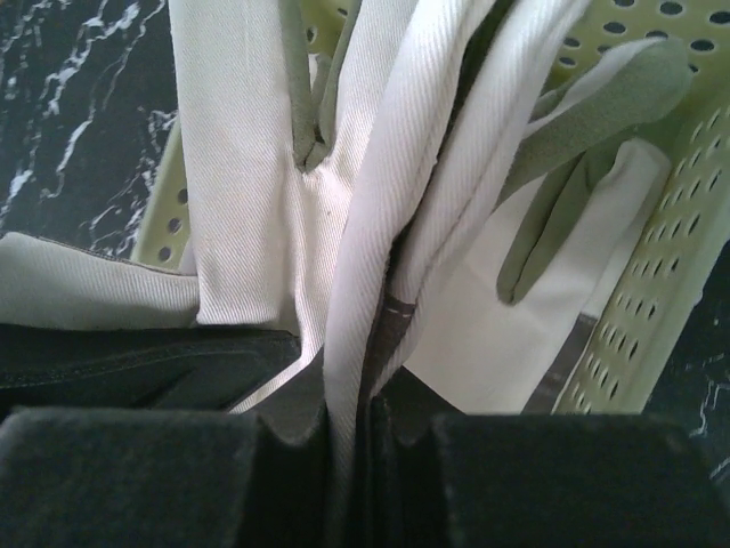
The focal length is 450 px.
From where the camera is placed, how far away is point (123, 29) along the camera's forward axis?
327 millimetres

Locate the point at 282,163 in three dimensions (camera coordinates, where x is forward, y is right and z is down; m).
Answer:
(0.135, -0.025, -0.035)

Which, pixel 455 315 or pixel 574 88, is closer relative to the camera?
pixel 574 88

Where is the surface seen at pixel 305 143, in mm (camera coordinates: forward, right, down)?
(136, -19, -41)

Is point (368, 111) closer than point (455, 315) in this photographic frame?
Yes

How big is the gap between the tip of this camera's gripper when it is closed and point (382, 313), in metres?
0.06

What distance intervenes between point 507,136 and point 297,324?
96 mm

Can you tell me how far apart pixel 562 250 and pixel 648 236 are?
0.03 meters

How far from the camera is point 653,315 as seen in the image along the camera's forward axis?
145 millimetres

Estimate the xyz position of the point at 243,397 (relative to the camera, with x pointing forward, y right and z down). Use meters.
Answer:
(0.145, -0.040, 0.039)

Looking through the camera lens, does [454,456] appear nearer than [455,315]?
Yes

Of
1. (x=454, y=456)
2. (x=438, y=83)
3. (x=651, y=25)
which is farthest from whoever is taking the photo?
(x=651, y=25)

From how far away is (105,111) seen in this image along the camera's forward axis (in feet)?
1.09

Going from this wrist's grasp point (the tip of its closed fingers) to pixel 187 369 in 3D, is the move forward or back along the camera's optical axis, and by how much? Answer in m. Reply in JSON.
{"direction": "back", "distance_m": 0.025}

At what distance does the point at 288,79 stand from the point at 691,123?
0.16 m

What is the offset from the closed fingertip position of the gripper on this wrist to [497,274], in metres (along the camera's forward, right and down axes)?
(0.061, 0.064, -0.022)

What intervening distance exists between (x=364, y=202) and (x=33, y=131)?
0.40 m

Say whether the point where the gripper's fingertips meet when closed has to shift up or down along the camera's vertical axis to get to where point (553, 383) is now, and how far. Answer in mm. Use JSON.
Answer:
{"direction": "down", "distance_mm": 28}

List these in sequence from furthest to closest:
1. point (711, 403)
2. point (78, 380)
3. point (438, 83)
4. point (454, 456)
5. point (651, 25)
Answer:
point (711, 403) → point (651, 25) → point (78, 380) → point (438, 83) → point (454, 456)

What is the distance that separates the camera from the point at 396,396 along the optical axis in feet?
0.28

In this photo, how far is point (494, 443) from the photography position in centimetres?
3.2

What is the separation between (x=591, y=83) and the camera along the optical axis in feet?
0.41

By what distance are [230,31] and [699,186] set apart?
0.16m

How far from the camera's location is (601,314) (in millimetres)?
194

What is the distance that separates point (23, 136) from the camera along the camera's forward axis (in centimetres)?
36.3

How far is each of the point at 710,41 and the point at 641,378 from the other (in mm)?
117

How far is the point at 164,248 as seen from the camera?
22.3 centimetres
